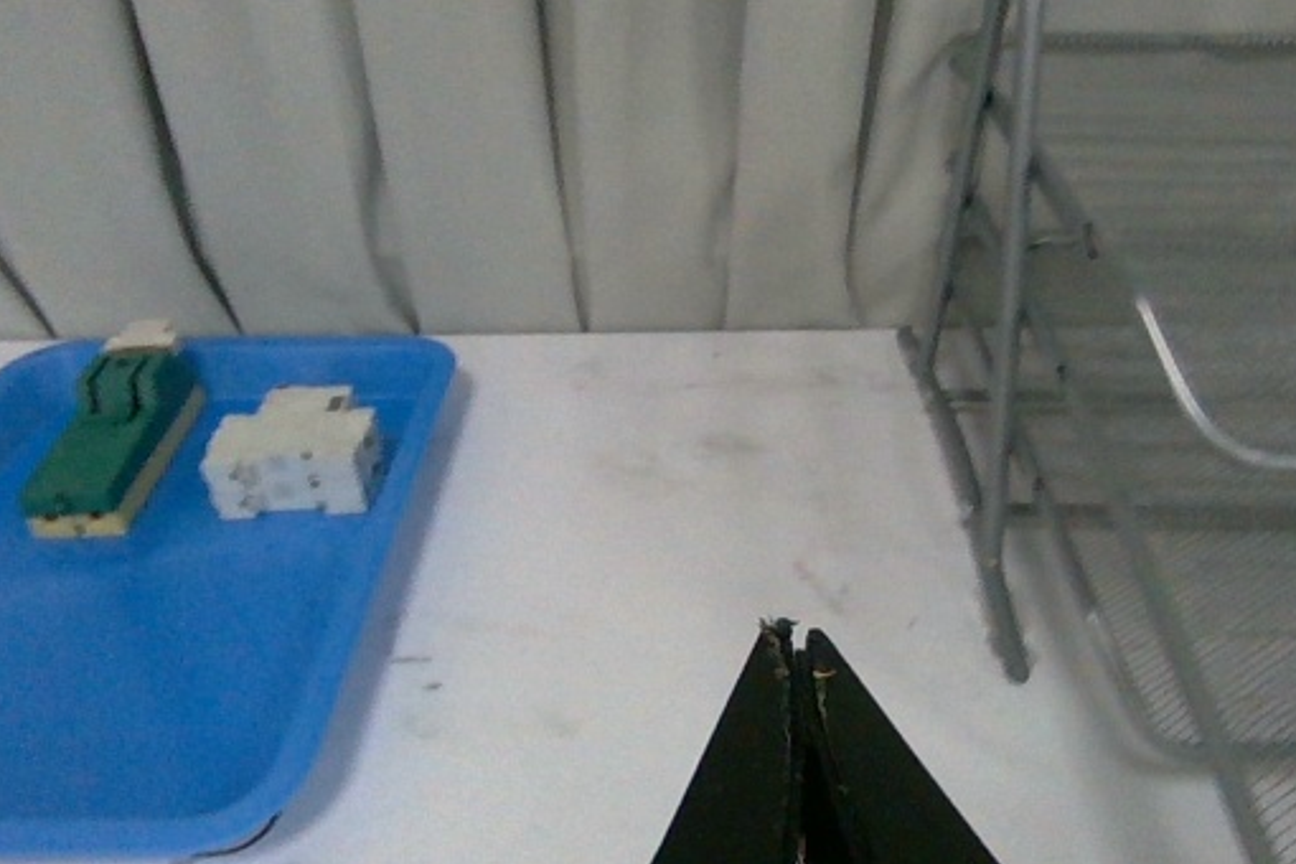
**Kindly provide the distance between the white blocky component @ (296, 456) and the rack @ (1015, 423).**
Approximately 33.7cm.

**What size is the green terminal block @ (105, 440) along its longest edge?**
I'd put the green terminal block @ (105, 440) at 12.4cm.

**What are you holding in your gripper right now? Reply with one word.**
Nothing

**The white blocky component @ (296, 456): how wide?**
About 8.3cm.

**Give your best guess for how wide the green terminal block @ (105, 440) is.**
Close to 5.5cm.

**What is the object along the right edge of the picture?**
A grey metal wire rack

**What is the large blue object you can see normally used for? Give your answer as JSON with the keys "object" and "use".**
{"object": "blue tray", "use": "holding and carrying items"}

